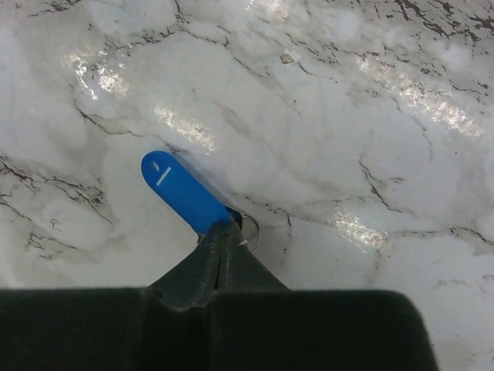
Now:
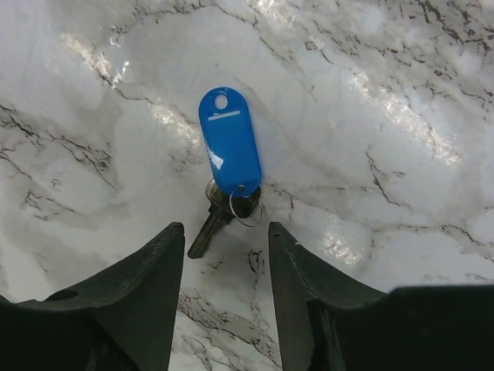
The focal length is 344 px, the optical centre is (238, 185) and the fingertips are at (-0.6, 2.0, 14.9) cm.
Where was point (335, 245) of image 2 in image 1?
[339, 259]
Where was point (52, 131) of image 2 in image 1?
[44, 173]
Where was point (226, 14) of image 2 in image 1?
[196, 38]
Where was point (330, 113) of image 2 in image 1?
[316, 125]
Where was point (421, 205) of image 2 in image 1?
[424, 210]
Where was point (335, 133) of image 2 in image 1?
[324, 146]
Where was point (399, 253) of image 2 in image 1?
[407, 261]
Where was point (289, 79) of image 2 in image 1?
[269, 96]
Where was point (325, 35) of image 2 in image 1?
[300, 46]
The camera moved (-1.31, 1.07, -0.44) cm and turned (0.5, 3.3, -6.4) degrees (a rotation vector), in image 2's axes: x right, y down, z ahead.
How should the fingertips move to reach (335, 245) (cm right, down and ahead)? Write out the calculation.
In image 1: (339, 259)
Lens distortion: small
With the camera's turn undone = (339, 259) rotated by (-0.5, -3.3, 6.4) degrees = (309, 271)
Shift in x = 309 - 335 = -26 px
Pixels from centre = 309 - 238 = 71 px
Depth = (focal length × move right - pixels from centre × move ahead) / shift = (344 × (-1.31) - 71 × (-0.44)) / (-26) = (-450.64 - (-31.24)) / (-26) = -419.4 / (-26) = 16.1 cm
Right of the camera = (x - centre x) × depth / focal length = (335 - 238) × 16.1 / 344 = 4.5 cm
Down from the camera = (y - centre y) × depth / focal length = (245 - 185) × 16.1 / 344 = 2.8 cm
Offset = (right, down, depth) - fingertips = (4.5, 2.8, 16.1) - (-0.6, 2.0, 14.9) = (5.1, 0.8, 1.2) cm
Is that point where the fingertips would close? no
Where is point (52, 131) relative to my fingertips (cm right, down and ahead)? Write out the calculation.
In image 1: (44, 173)
Lens distortion: small
With the camera's turn undone = (44, 173) rotated by (-0.5, -3.3, 6.4) degrees = (20, 152)
Shift in x = 20 - 52 = -32 px
Pixels from centre = 20 - 238 = -218 px
Depth = (focal length × move right - pixels from centre × move ahead) / shift = (344 × (-1.31) - (-218) × (-0.44)) / (-32) = (-450.64 - 95.92) / (-32) = -546.56 / (-32) = 17.1 cm
Right of the camera ≈ -9.4 cm
Down from the camera ≈ -2.7 cm
Offset = (right, down, depth) - fingertips = (-9.4, -2.7, 17.1) - (-0.6, 2.0, 14.9) = (-8.8, -4.7, 2.2) cm
Is that point where the fingertips would close? no
